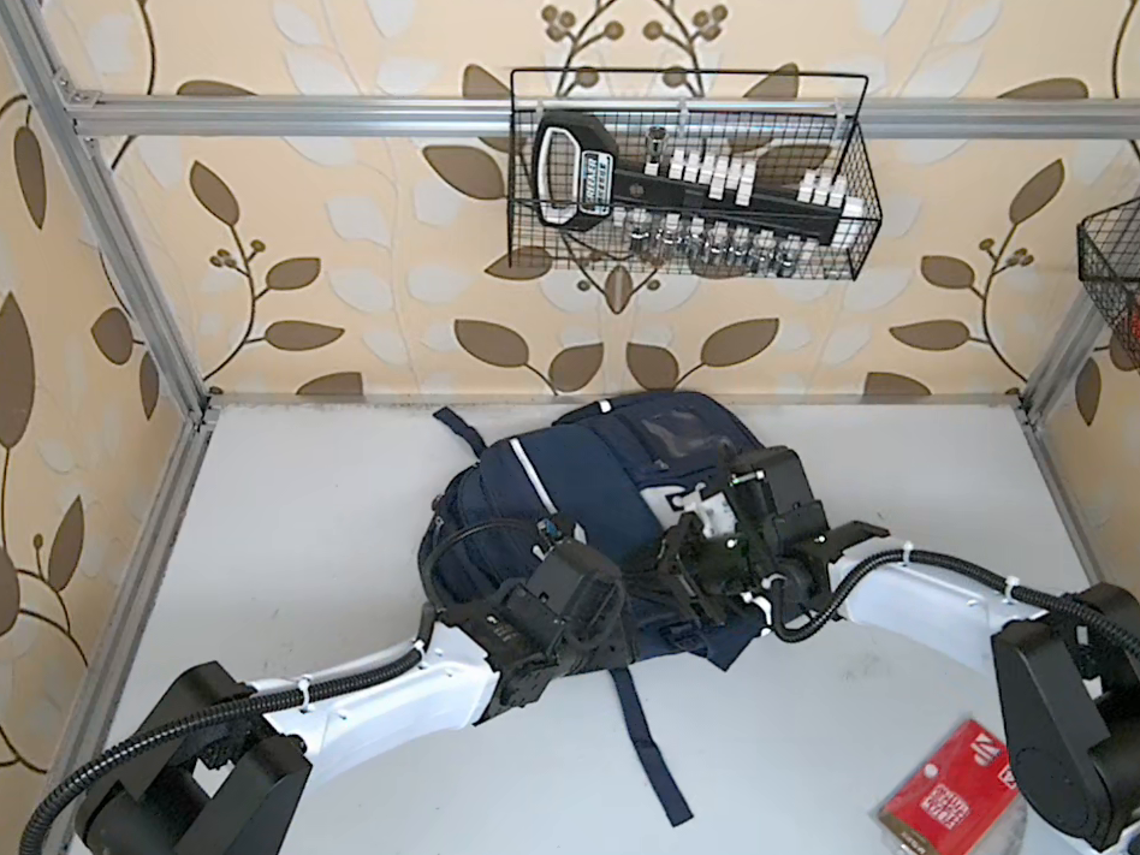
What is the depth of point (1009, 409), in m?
1.232
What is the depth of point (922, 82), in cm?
92.4
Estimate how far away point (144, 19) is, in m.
0.883
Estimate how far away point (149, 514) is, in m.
1.180
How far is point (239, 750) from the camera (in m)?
0.496
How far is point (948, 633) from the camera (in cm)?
59.4
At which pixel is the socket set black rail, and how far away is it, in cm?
(576, 180), 88.1 cm
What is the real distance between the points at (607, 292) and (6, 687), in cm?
79.8
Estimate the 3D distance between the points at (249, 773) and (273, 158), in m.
0.772
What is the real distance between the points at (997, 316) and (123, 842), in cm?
113.8
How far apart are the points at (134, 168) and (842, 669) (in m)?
0.973
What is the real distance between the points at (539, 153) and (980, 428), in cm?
72.9
